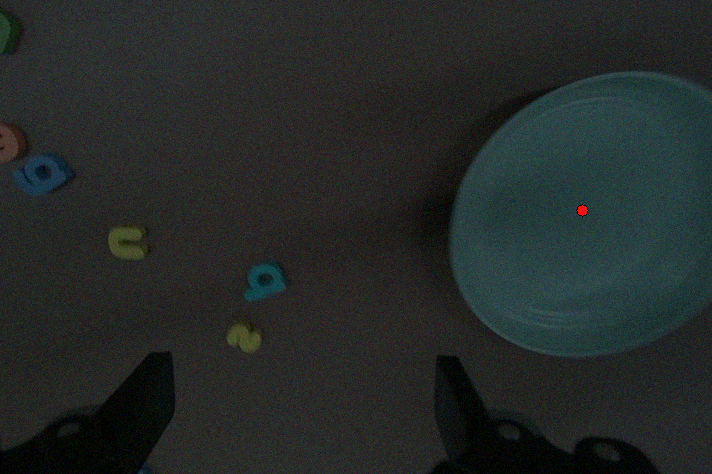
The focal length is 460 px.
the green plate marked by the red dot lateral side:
right
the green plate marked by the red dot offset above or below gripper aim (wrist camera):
3.5 cm up
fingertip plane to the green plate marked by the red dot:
15.2 cm
